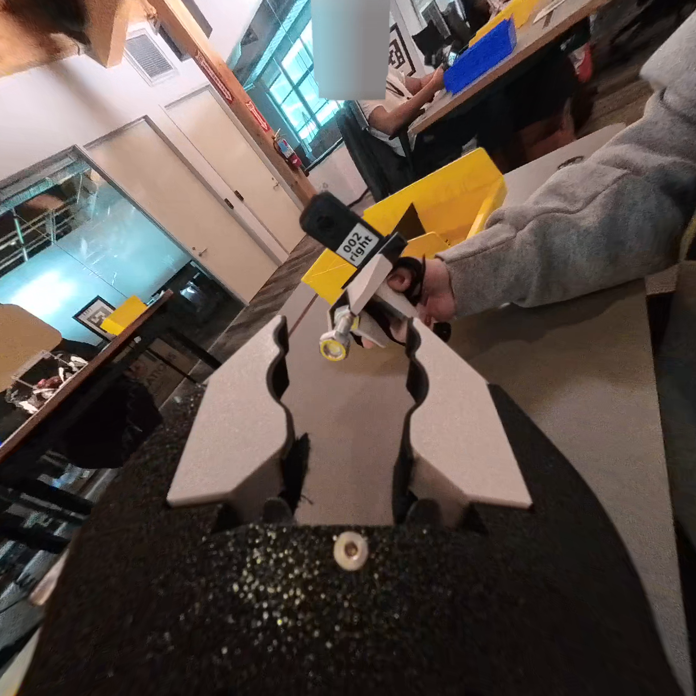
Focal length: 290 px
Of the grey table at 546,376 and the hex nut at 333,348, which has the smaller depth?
The hex nut.

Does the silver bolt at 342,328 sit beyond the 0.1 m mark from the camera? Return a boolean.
True

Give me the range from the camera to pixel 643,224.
0.231 m.

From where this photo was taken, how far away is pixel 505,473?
0.066 m.

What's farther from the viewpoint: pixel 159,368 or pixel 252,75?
Pixel 252,75.

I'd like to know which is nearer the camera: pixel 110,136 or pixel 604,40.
Pixel 604,40.

